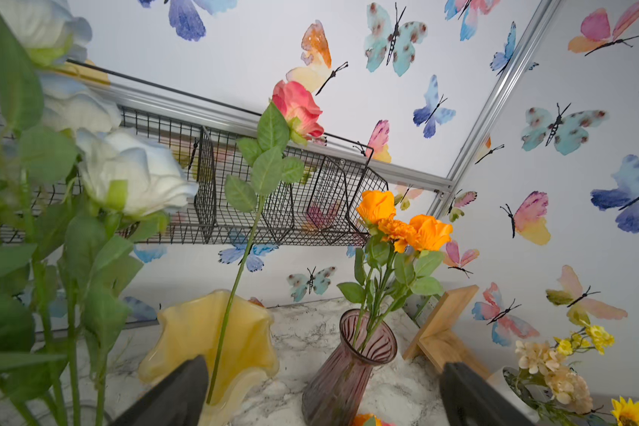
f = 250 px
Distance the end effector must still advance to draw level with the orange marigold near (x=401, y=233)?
27.9 centimeters
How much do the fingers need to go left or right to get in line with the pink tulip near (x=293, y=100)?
Left 3.7 centimeters
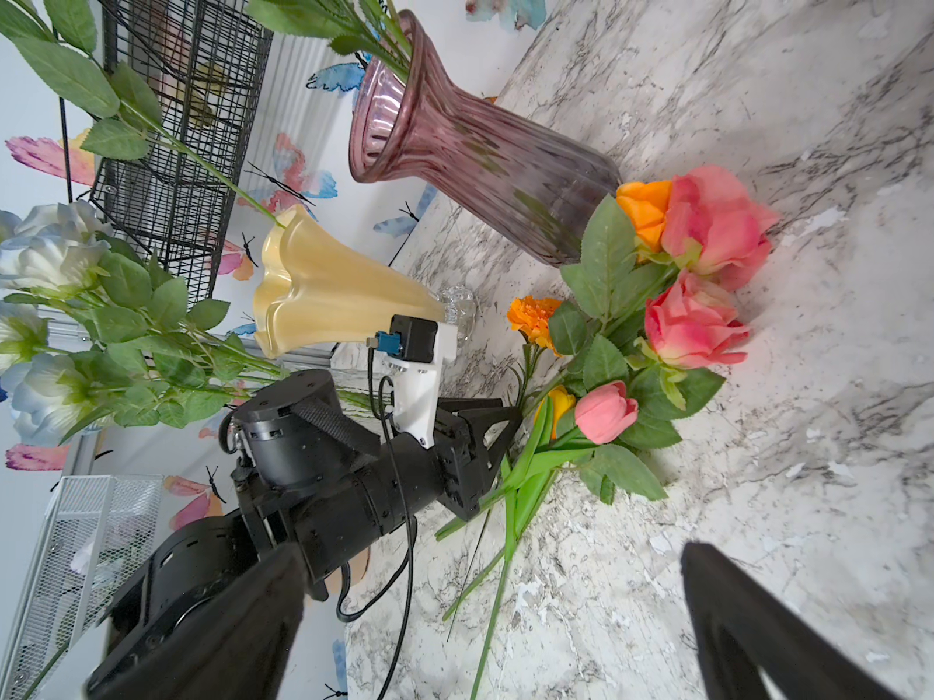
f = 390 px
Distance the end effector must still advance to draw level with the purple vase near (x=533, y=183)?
25.7 centimeters
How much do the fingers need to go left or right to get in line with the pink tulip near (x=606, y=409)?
Right 8.5 centimeters
